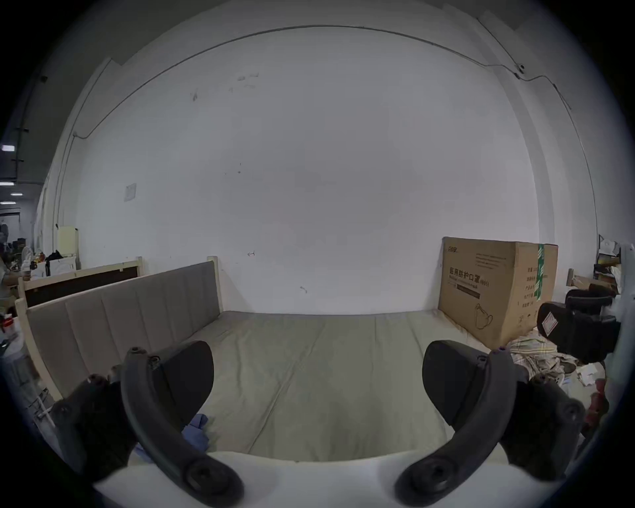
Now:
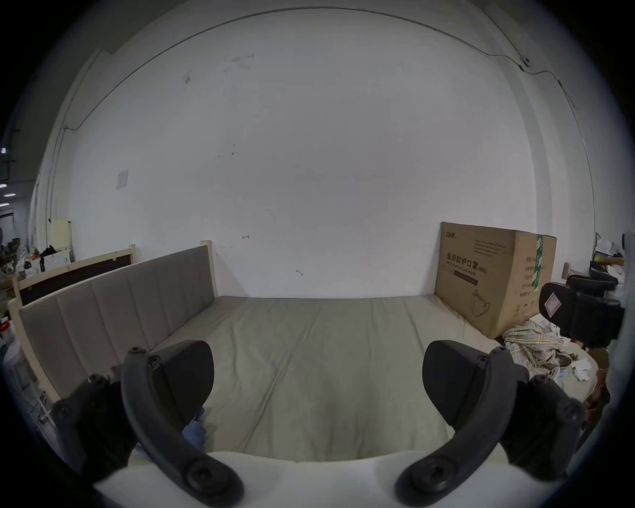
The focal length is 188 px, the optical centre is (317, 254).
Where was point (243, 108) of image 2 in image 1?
[249, 128]
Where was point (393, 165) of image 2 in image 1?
[395, 182]
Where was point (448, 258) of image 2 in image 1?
[450, 273]
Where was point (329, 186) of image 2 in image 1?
[332, 204]
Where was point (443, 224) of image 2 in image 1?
[444, 239]
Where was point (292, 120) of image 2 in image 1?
[297, 140]
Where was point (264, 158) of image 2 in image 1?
[269, 177]
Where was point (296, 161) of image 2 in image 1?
[300, 180]
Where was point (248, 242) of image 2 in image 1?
[253, 258]
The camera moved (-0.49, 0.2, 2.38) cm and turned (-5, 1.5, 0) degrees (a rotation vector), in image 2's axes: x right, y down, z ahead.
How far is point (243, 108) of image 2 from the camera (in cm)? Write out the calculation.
Same point in image 1: (249, 128)
Lens distortion: too large to triangulate
Depth by eye ≈ 94.1 cm
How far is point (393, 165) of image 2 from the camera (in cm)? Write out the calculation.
Same point in image 1: (395, 182)
Lens distortion: too large to triangulate
Depth by eye ≈ 100.2 cm
